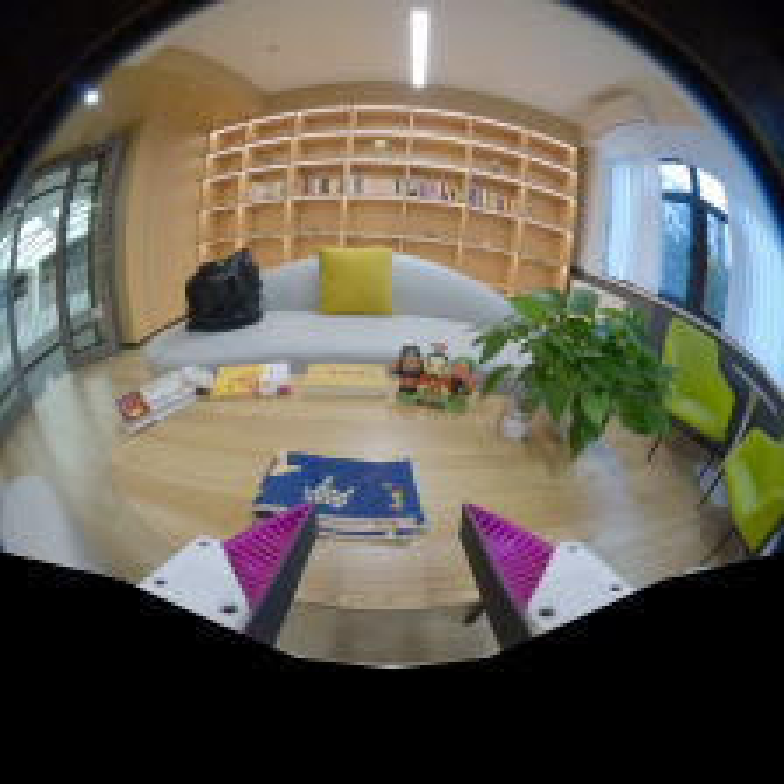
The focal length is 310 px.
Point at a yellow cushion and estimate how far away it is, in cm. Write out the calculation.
Pixel: (348, 278)
Endpoints: (320, 281), (390, 281)
Size in pixels = 390 - 320 = 70 px
Real size: about 36.3 cm
Depth = focal length * real size / size in pixels = 310 * 36.3 / 70 = 160.8 cm
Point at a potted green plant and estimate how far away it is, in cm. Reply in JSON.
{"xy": [589, 362], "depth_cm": 45.5}
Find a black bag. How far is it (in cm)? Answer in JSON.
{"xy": [225, 295], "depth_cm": 114.4}
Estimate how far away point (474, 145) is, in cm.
205.5
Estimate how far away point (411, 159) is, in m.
2.296
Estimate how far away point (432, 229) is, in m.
2.735
